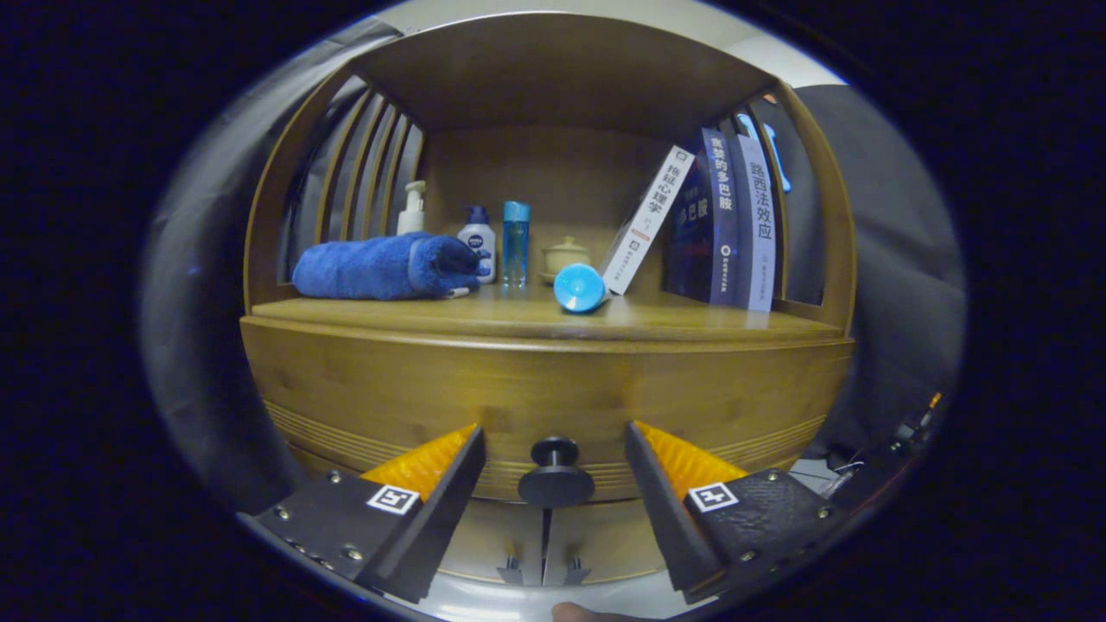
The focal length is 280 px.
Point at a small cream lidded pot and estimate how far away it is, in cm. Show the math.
Pixel: (566, 255)
Edges: (543, 266), (585, 247)
Size in the image = sqrt((585 - 543)^2 + (266 - 247)^2) = 46 px
Physical size ≈ 6.5 cm
Distance = focal length * physical size / size in the image = 280 * 6.5 / 46 = 39.6 cm
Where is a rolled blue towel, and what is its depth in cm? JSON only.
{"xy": [384, 266], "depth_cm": 18.3}
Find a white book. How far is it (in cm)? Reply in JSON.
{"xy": [649, 220], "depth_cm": 31.0}
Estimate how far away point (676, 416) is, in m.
0.149
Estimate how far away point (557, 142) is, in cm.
42.4
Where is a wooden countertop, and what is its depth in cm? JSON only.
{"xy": [691, 324], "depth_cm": 16.2}
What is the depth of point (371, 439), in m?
0.141
